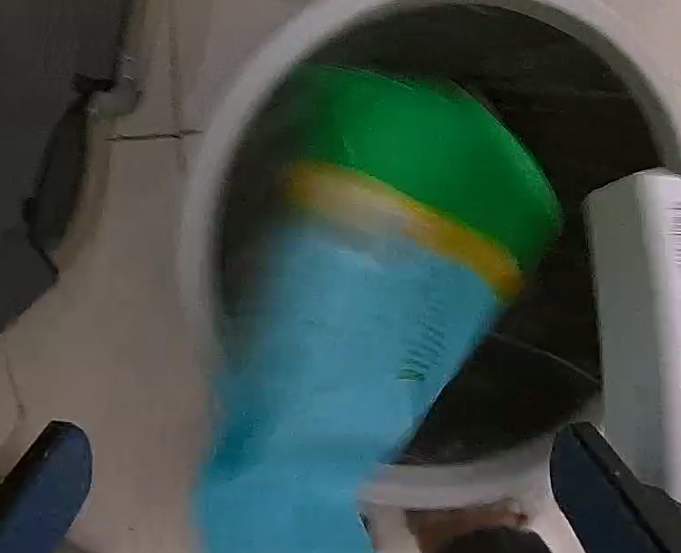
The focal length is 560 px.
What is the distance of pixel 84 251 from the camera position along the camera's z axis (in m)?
0.459

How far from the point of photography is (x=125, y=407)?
0.516 metres

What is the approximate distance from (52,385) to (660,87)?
1.811 feet

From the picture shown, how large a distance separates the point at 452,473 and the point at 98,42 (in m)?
0.373

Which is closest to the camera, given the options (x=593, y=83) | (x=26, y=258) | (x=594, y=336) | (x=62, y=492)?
(x=62, y=492)

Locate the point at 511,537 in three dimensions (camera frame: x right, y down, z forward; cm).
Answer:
(16.9, 25.6, 48.9)

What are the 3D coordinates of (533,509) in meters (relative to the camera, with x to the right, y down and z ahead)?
(0.206, 0.247, 0.533)

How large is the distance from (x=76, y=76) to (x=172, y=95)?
90 mm

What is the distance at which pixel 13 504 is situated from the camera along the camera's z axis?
0.077 meters

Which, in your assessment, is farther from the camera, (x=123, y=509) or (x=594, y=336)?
(x=123, y=509)

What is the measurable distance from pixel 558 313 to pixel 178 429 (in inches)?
15.21

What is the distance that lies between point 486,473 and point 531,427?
0.118 ft

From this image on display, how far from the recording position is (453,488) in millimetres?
264

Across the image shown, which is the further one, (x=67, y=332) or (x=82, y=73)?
(x=67, y=332)

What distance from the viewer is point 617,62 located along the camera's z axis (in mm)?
206

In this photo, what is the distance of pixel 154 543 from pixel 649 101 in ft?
2.123

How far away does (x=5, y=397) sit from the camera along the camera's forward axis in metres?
0.478

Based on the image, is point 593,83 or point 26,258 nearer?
point 593,83

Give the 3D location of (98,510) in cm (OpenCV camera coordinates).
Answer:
(-27.4, 27.0, 55.8)

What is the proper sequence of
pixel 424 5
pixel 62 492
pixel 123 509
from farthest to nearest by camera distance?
pixel 123 509, pixel 424 5, pixel 62 492

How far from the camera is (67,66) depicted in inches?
13.11

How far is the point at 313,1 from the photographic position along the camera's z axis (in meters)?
0.413

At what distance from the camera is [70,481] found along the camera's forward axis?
0.097 meters
